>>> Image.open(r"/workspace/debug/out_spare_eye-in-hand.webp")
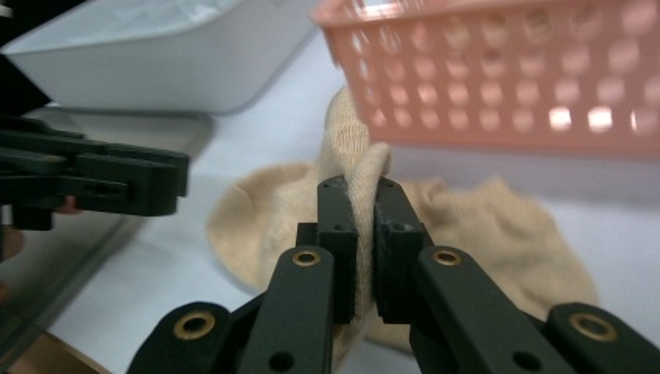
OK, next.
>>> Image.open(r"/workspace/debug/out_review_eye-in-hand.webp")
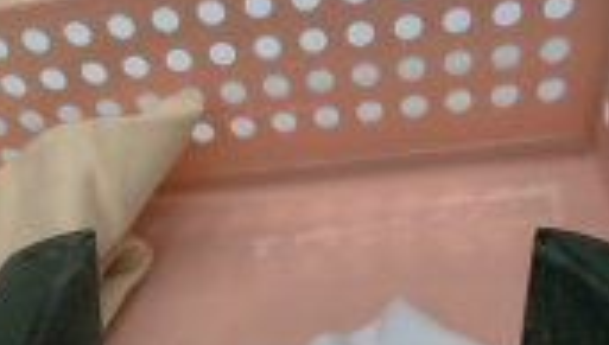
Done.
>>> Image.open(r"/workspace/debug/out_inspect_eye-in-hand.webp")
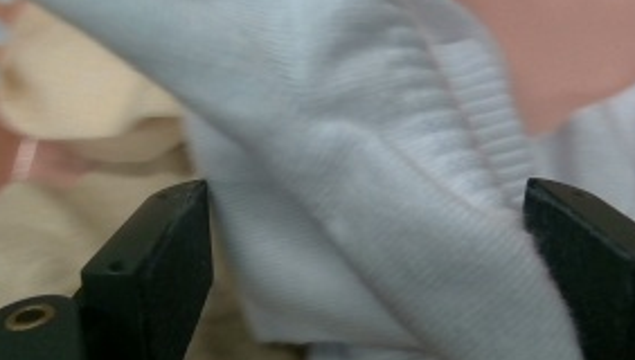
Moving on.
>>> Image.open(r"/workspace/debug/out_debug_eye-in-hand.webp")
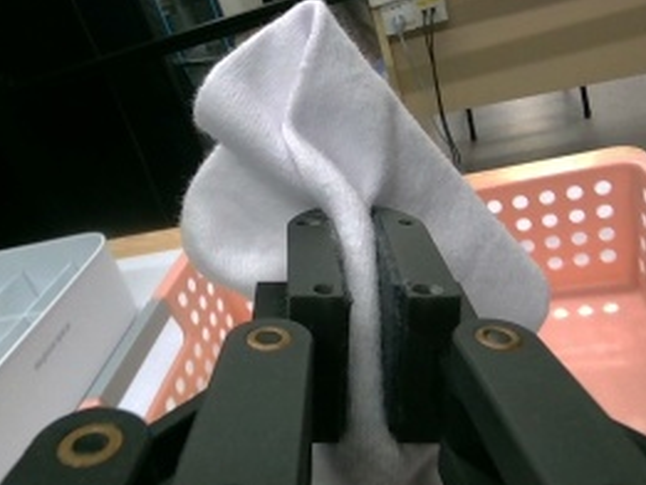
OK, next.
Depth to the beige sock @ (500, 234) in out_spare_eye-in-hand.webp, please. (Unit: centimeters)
Roughly 13.8 cm.
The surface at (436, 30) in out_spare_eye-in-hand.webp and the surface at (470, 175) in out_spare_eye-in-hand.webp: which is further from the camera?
The surface at (470, 175) in out_spare_eye-in-hand.webp is deeper.
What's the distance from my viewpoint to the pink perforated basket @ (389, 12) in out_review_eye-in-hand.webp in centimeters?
It's about 24.8 cm away.
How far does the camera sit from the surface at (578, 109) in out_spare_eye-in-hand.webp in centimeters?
Close to 15.0 cm.
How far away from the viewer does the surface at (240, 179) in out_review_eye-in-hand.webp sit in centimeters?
That's 28.8 cm.
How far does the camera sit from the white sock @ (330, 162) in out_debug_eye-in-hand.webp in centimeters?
11.2 cm.
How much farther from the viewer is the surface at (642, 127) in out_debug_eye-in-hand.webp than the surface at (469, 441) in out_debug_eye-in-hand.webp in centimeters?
Roughly 180.6 cm.
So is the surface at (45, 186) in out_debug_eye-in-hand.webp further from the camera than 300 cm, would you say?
nope
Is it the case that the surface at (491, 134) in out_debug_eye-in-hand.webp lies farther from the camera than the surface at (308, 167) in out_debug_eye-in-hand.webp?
yep
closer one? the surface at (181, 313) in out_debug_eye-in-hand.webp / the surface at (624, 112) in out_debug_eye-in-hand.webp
The surface at (181, 313) in out_debug_eye-in-hand.webp is nearer.
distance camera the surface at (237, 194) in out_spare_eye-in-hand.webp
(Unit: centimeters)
Approximately 18.2 cm.
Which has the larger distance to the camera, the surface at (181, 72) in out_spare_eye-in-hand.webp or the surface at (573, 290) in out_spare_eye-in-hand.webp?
The surface at (181, 72) in out_spare_eye-in-hand.webp.
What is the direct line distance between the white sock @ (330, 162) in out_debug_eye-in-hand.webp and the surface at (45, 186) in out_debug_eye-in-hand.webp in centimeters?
It comes to 161.3 cm.
